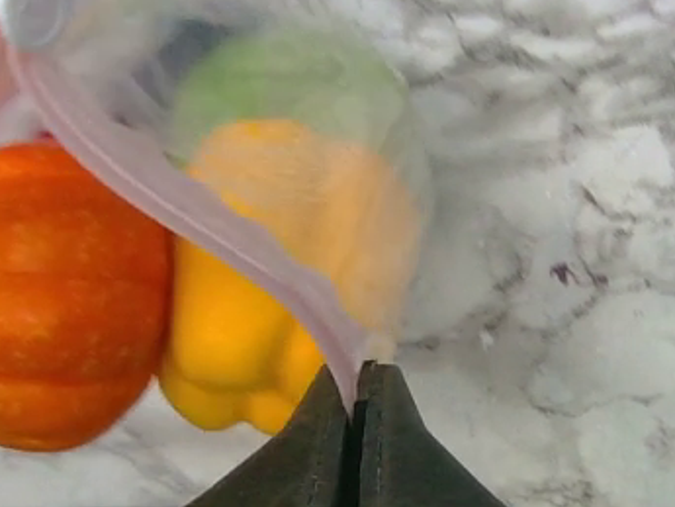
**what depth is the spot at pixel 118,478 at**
0.445 meters

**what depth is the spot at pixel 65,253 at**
0.187 meters

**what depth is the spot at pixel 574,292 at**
0.331 meters

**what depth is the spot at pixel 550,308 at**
0.335 meters

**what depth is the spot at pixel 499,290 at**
0.347 meters

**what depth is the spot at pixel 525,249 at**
0.342 meters

